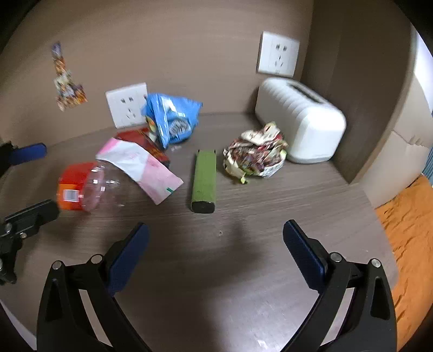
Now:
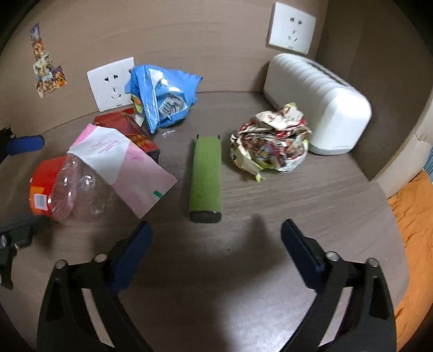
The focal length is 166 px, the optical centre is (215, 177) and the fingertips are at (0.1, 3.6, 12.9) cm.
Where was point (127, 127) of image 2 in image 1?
[144, 142]
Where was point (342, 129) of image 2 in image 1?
[318, 140]
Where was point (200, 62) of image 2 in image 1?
[201, 89]
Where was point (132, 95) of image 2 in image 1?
[147, 117]
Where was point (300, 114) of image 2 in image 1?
[277, 131]
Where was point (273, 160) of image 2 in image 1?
[254, 167]
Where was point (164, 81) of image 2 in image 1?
[173, 108]
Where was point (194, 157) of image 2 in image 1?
[196, 166]
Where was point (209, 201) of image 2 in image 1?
[206, 195]
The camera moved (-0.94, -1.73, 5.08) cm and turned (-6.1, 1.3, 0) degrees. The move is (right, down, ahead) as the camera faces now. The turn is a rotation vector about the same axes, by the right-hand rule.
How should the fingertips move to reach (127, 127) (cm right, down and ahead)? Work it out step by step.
Same point in image 1: (144, 142)
Lens distortion: too large to triangulate
Estimated depth ≈ 15.4 cm
Right of the camera ≈ -9.5 cm
Down from the camera ≈ -5.5 cm
From the fingertips = (right, down, depth) - fingertips = (-9.5, -5.5, 15.4) - (0.1, 3.6, 12.9) = (-9.6, -9.1, 2.5) cm
Between the fingers? no
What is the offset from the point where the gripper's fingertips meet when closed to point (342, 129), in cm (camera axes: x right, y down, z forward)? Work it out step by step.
Same point in image 1: (318, 140)
Lens distortion: too large to triangulate
Estimated depth ≈ 14.8 cm
Right of the camera ≈ 15.1 cm
Down from the camera ≈ -5.8 cm
From the fingertips = (right, down, depth) - fingertips = (15.1, -5.8, 14.8) - (0.1, 3.6, 12.9) = (15.0, -9.4, 1.9) cm
Between the fingers? no
